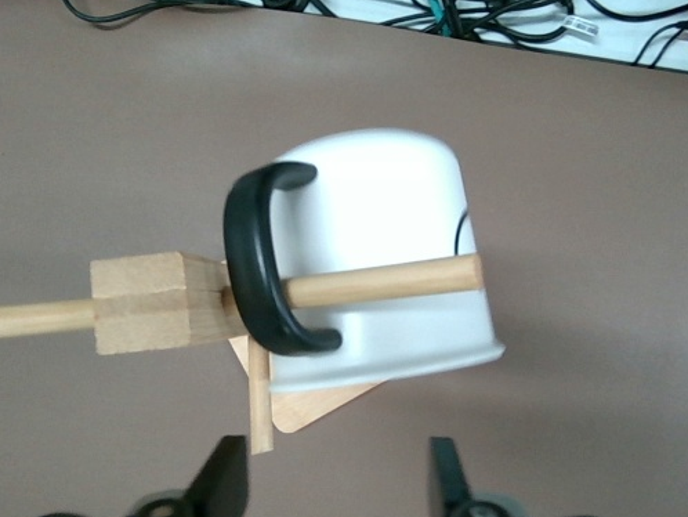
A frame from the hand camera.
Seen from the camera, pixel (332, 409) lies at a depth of 45.4 cm.
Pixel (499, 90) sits 47.7 cm from the camera.
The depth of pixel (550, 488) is 44.2 cm.
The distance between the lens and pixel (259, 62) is 49.9 cm.
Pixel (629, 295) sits 45.1 cm from the camera.
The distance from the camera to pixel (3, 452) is 48.8 cm.
